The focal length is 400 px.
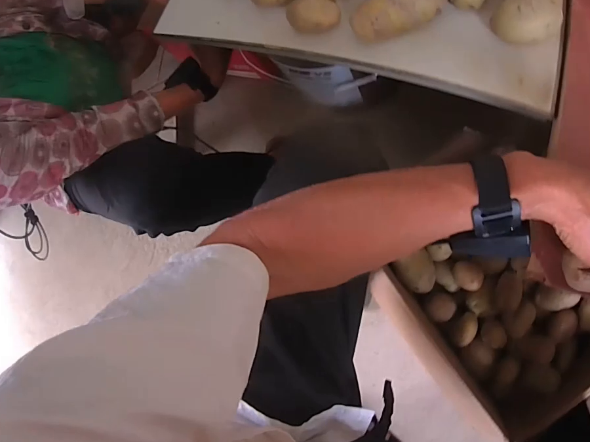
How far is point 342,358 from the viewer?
398 mm

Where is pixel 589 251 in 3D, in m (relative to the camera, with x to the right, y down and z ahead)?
(0.224, 0.025, 0.246)

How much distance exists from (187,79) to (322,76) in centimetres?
23.1

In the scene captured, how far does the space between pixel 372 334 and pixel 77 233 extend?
0.860 m

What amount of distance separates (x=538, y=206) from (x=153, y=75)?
3.261 feet

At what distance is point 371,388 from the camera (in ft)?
2.619

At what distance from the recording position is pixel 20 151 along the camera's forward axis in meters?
0.435

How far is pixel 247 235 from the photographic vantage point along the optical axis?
0.294 meters

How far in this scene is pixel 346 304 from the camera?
15.34 inches

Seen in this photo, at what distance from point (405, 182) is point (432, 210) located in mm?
28

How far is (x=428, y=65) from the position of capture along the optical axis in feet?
1.392

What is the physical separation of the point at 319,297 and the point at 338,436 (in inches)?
7.06

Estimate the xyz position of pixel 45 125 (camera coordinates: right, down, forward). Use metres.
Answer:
(-0.354, -0.131, 0.476)

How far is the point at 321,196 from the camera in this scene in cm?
28.9

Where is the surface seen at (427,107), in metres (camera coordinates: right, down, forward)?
(0.299, -0.259, 0.857)

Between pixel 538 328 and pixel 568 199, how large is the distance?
43.1 centimetres

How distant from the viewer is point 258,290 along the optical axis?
10.85 inches

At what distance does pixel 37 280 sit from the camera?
3.746ft

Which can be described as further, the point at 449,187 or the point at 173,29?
the point at 173,29
